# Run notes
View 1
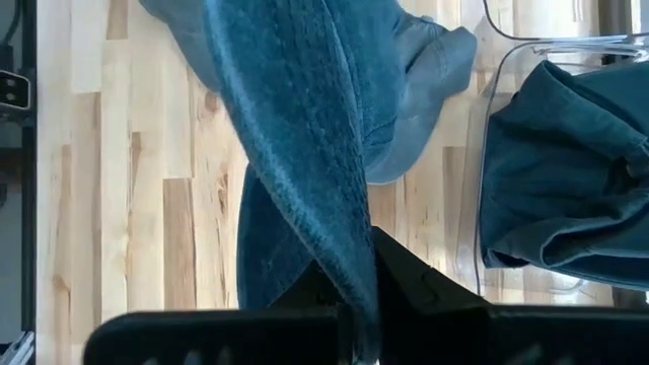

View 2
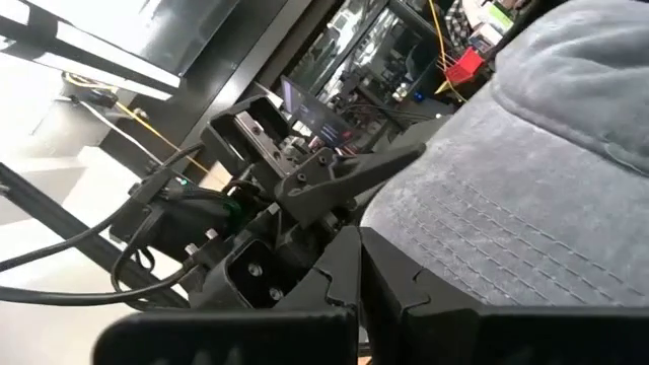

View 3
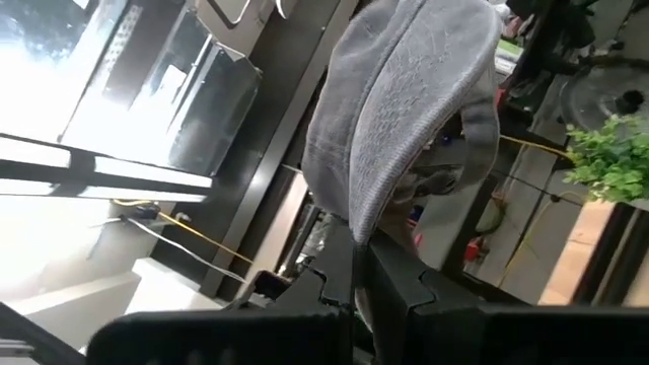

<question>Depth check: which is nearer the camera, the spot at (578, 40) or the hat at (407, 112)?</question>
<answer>hat at (407, 112)</answer>
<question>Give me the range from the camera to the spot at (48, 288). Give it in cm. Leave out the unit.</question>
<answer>232.3</answer>
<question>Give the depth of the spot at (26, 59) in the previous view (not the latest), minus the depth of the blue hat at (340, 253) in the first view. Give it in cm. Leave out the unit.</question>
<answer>115.0</answer>
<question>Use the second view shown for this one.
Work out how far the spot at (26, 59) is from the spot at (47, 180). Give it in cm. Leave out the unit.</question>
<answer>200.9</answer>
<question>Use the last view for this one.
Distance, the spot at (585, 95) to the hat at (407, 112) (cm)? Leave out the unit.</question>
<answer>209.9</answer>
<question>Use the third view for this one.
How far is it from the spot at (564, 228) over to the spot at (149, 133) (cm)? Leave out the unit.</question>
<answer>276.8</answer>
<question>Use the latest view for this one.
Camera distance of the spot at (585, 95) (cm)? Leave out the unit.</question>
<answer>168.8</answer>
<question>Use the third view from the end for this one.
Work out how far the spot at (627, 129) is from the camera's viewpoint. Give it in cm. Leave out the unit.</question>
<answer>26.6</answer>
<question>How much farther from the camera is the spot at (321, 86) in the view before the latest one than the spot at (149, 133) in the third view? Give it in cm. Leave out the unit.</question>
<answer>138.8</answer>
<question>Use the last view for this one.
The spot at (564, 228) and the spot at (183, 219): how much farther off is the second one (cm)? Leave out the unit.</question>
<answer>121.8</answer>
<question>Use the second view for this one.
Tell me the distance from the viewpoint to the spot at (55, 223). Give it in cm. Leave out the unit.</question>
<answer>61.1</answer>
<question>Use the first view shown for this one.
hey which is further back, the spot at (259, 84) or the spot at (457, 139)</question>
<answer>spot at (457, 139)</answer>
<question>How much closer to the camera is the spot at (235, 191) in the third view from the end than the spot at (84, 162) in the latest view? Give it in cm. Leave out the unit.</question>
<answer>88.3</answer>
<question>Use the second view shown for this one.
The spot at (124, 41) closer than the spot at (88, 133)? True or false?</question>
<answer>True</answer>
